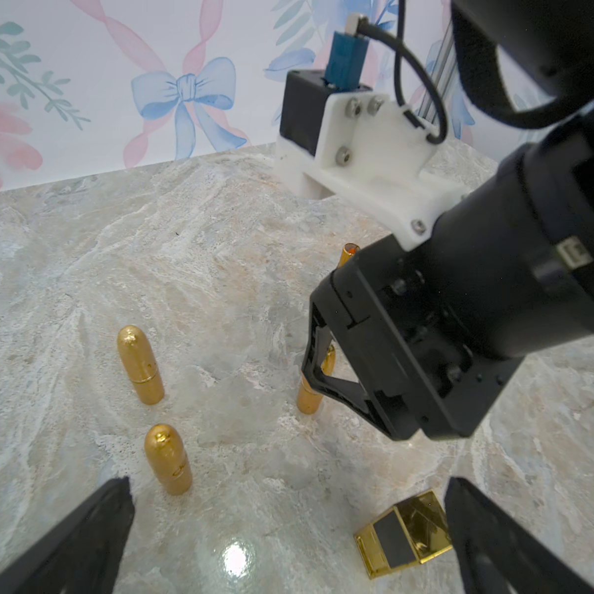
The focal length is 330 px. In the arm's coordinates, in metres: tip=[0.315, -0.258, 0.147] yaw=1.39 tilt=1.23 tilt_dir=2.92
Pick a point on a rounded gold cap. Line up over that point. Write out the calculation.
Rounded gold cap: at (165, 452)
Where the gripper would land: (267, 567)
Offset right in the image ≈ -0.056 m
Offset up in the image ≈ 0.035 m
Image right, in the arm's axes = (cos(yaw), sin(yaw)) = (cos(1.39), sin(1.39)) = (0.180, 0.984)
Image up, in the arm's axes = (-sin(yaw), cos(yaw)) = (-0.984, 0.180)
Move = offset right · image right + offset up · image up = -0.056 · (0.180, 0.984) + 0.035 · (-0.984, 0.180) = (-0.045, -0.049) m
New position = tip + move = (0.315, -0.258) + (-0.045, -0.049) = (0.270, -0.307) m
Length of the move = √((-0.045)² + (-0.049)²) = 0.067 m
Lined up before the move (within 0.02 m)? 0.067 ≥ 0.02, so no
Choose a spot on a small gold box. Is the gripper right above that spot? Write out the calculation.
Small gold box: at (406, 537)
Where the gripper would land: (267, 567)
Offset right in the image ≈ 0.059 m
Offset up in the image ≈ 0.002 m
Image right, in the arm's axes = (cos(yaw), sin(yaw)) = (cos(1.39), sin(1.39)) = (0.180, 0.984)
Image up, in the arm's axes = (-sin(yaw), cos(yaw)) = (-0.984, 0.180)
Move = offset right · image right + offset up · image up = 0.059 · (0.180, 0.984) + 0.002 · (-0.984, 0.180) = (0.009, 0.058) m
New position = tip + move = (0.315, -0.258) + (0.009, 0.058) = (0.324, -0.200) m
Length of the move = √(0.009² + 0.058²) = 0.059 m
Lined up (within 0.02 m)? 0.059 ≥ 0.02, so no
